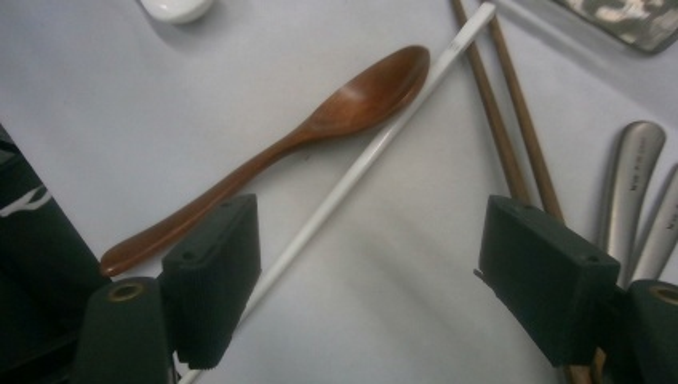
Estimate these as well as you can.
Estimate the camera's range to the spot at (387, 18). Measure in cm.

19.6 cm

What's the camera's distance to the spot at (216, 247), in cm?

7.2 cm

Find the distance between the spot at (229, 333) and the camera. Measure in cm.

7.6 cm

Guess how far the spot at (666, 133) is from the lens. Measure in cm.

16.1 cm

